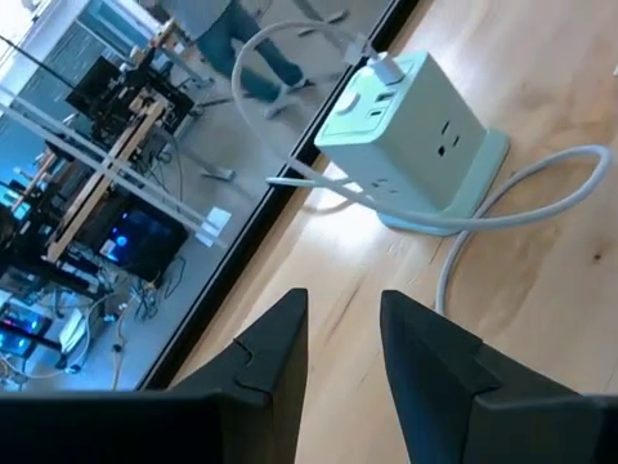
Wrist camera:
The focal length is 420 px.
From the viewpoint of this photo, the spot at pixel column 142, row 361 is 257 centimeters away.
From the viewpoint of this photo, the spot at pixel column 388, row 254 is 30 centimeters away.
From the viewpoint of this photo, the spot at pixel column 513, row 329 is 21 centimeters away.
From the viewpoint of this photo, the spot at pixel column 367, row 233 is 32 centimeters away.
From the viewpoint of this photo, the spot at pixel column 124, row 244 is 293 centimeters away.
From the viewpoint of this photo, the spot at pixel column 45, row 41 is 347 centimeters away.
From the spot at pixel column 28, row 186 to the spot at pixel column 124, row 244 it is 116 centimeters.
